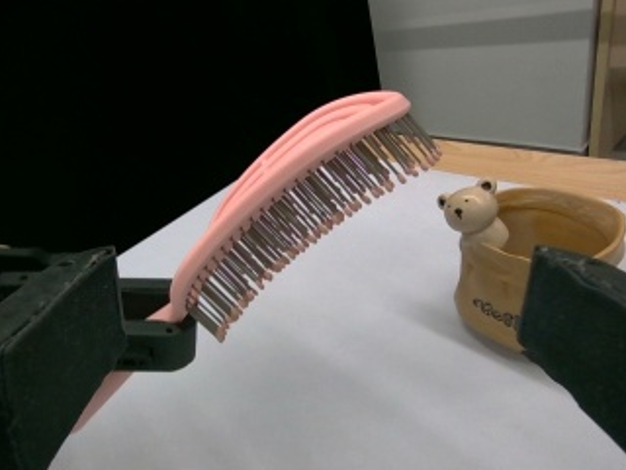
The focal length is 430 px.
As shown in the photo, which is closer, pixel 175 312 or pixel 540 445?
pixel 175 312

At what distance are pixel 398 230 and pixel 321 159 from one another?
259 millimetres

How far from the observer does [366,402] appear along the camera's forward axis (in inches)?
10.34

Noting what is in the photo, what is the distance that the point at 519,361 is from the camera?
0.854 feet

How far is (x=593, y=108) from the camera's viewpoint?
50.57 inches

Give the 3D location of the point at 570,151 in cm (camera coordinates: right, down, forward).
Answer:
(80.1, -26.0, 138.9)

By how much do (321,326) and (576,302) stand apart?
24.9cm

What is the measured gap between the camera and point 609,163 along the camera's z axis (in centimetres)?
42.6

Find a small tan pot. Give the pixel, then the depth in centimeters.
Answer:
(493,282), 23.9 centimeters

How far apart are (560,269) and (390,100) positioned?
82mm

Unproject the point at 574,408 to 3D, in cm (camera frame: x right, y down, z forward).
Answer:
(13.6, 9.1, 23.1)

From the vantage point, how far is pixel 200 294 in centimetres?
17.3

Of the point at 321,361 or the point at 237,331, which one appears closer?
the point at 321,361

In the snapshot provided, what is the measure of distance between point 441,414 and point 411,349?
4.8cm

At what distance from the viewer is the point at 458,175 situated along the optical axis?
44.1cm

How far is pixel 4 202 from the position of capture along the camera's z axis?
3.148 ft

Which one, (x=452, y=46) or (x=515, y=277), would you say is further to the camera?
(x=452, y=46)

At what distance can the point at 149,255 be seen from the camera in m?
0.476
